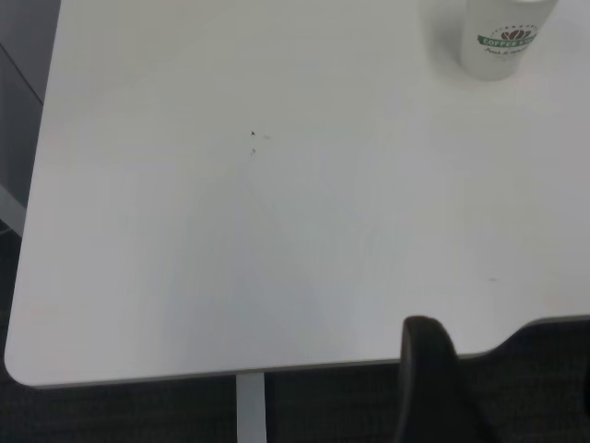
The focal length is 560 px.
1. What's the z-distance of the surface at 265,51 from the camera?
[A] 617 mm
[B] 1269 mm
A
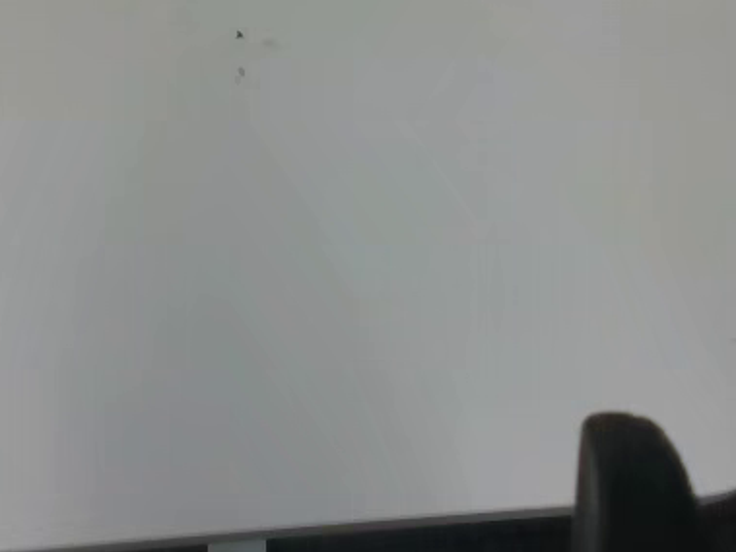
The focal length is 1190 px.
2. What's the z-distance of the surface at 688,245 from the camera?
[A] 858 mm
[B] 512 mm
B
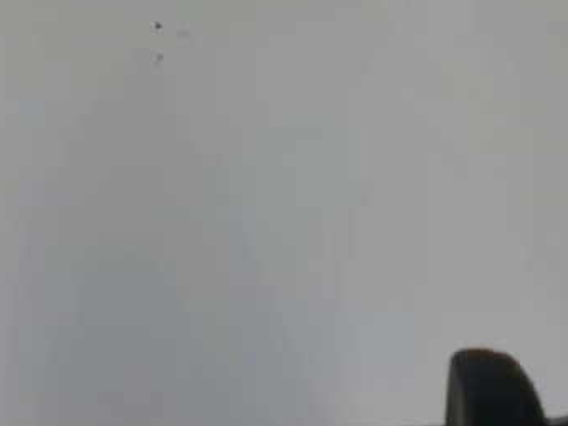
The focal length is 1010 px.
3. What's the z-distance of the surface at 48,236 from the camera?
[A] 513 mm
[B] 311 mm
A
